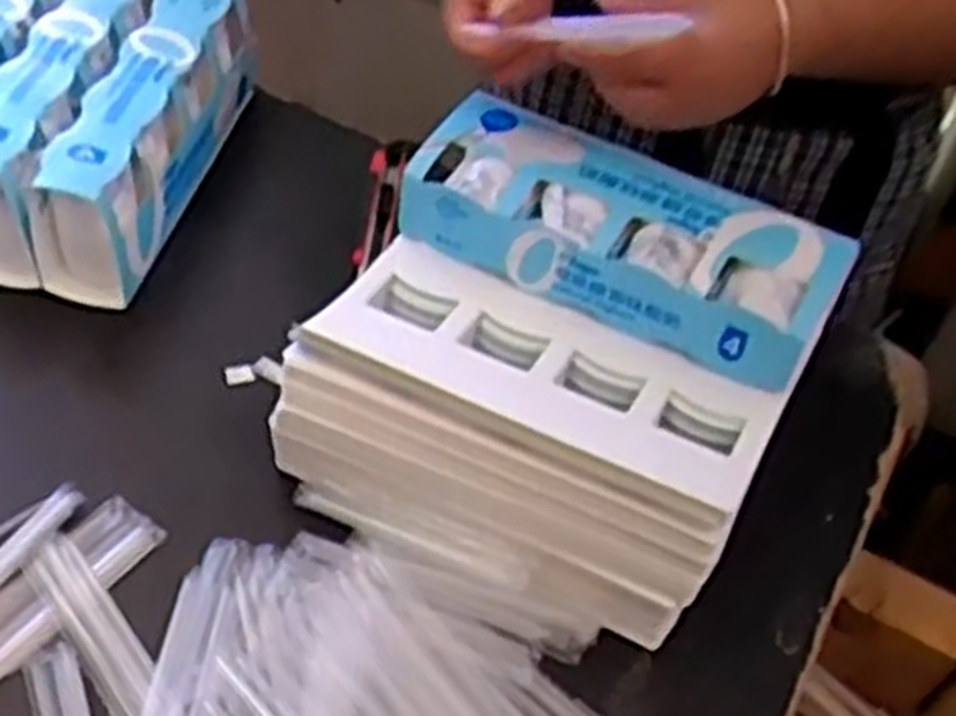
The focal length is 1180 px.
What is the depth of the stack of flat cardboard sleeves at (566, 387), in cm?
73.4
